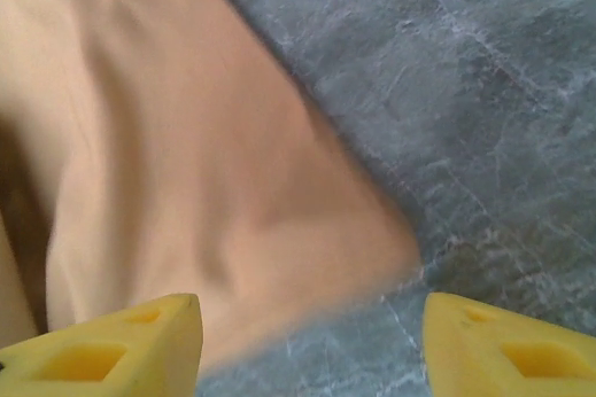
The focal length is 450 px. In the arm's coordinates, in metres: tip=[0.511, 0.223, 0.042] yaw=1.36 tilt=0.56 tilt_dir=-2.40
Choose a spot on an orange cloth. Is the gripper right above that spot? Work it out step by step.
Orange cloth: pixel (161, 163)
Where the gripper would land: (339, 285)
Error right in the picture ~ -0.050 m
Error up in the picture ~ 0.026 m
Picture right, in the arm's axes = (cos(yaw), sin(yaw)) = (cos(1.36), sin(1.36)) = (0.209, 0.978)
Picture up, in the arm's axes = (-sin(yaw), cos(yaw)) = (-0.978, 0.209)
Move = error right * picture right + error up * picture up = -0.050 * (0.209, 0.978) + 0.026 * (-0.978, 0.209) = (-0.036, -0.043) m
Goal = tip + move = (0.511, 0.223) + (-0.036, -0.043) = (0.475, 0.180) m
Distance to move = sqrt((-0.036)**2 + (-0.043)**2) = 0.056 m
Lined up (within 0.02 m)? 0.056 >= 0.02, so no
